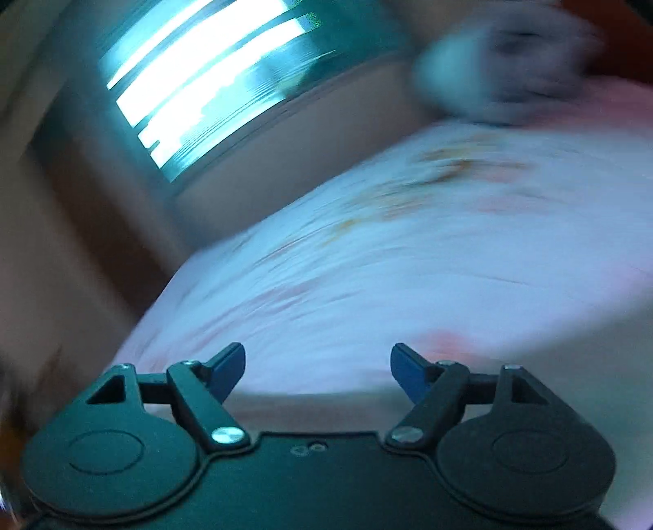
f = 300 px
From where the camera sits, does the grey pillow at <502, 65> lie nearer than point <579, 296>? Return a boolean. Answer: false
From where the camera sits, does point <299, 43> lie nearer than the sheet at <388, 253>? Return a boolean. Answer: false
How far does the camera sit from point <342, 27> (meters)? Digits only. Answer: 1.340
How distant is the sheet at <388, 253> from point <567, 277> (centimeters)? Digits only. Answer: 26.6
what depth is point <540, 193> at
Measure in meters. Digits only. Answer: 0.343
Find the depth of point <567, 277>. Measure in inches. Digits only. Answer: 8.6
